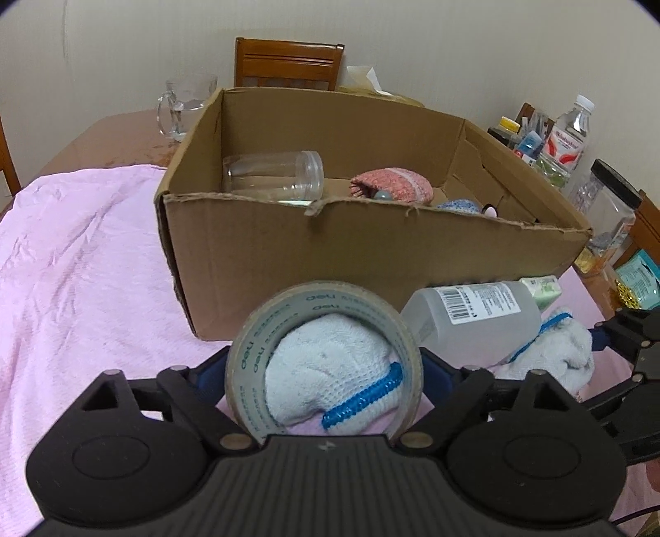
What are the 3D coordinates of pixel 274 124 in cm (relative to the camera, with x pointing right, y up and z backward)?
(-5.3, 15.6, -28.6)

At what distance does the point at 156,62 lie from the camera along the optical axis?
2.618 feet

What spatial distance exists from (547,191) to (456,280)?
15.4 cm

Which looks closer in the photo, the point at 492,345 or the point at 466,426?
the point at 466,426

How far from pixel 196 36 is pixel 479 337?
47.74 inches

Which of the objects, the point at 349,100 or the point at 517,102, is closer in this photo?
the point at 349,100

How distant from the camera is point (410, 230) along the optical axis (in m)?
0.132

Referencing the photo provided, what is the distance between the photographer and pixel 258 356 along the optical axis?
0.470 feet

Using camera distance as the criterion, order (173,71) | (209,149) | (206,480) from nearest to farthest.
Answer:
(206,480) < (209,149) < (173,71)

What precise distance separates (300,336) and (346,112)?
9.64 inches

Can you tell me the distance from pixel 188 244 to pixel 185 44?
1.143m

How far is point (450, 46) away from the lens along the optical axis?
896 mm

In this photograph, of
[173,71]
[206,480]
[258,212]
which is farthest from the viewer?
[173,71]

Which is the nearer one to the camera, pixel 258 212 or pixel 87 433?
pixel 87 433

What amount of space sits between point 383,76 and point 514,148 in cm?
81.2

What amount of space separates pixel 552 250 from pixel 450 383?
0.454 feet

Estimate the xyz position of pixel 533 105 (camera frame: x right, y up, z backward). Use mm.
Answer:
(969, 802, -1027)

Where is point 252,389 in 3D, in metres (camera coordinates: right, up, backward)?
(-0.035, -0.053, -0.137)

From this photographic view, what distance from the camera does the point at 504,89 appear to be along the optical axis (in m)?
1.020

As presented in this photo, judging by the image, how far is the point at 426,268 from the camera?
0.153m

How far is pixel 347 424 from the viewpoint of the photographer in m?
0.137

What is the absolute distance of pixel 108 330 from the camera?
0.170m

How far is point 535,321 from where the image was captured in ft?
0.519
